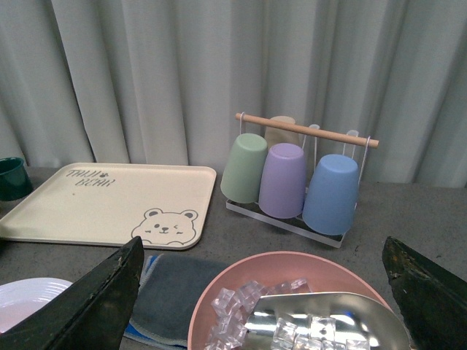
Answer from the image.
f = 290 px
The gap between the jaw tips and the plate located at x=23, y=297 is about 43 cm.
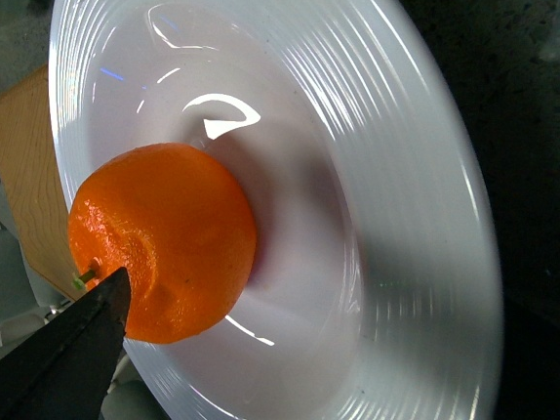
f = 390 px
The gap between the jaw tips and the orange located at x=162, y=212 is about 4 cm.
